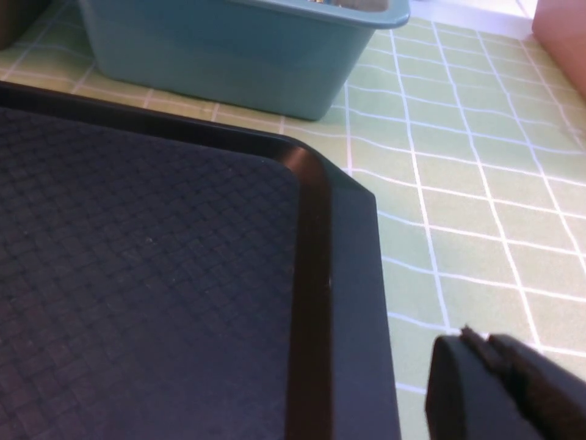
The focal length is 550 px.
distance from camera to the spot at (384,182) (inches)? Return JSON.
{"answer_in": 14.5}
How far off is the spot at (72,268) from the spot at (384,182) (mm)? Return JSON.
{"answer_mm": 202}
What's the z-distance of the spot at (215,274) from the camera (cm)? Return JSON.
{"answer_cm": 27.9}
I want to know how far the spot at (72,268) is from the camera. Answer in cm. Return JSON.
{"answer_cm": 26.5}
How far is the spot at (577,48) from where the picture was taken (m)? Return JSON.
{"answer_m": 0.520}
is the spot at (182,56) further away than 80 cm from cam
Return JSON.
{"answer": false}
